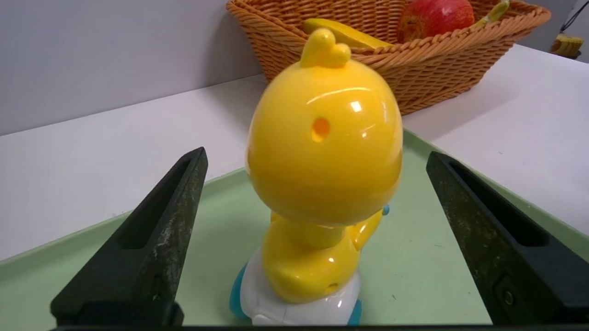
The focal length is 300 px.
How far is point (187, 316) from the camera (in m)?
0.14
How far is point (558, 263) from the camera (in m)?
0.07
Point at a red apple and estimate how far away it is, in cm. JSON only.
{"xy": [432, 17], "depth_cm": 31.7}
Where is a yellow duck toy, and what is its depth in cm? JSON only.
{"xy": [324, 157], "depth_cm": 7.7}
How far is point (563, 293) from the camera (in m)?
0.06
